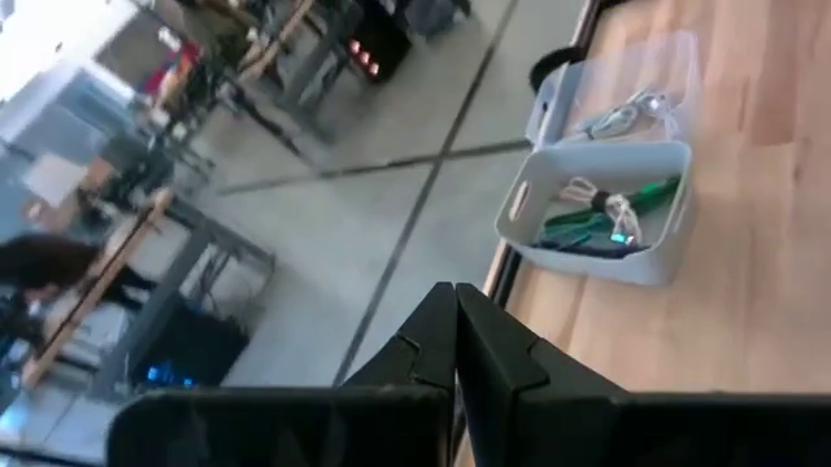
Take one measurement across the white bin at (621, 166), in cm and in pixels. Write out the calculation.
Real span ≈ 15.5 cm
Edge pixels: (595, 143), (595, 275)
Span in the image = 275 − 143 = 132 px
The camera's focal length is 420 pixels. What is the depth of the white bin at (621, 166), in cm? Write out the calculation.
Depth = focal length × real span ÷ span in the image = 420 × 15.5 ÷ 132 = 49.3 cm
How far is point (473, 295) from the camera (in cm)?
9.7
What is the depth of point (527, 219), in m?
0.543
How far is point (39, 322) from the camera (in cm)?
252.0
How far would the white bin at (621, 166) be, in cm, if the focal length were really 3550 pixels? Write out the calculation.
Depth = focal length × real span ÷ span in the image = 3550 × 15.5 ÷ 132 = 416.9 cm
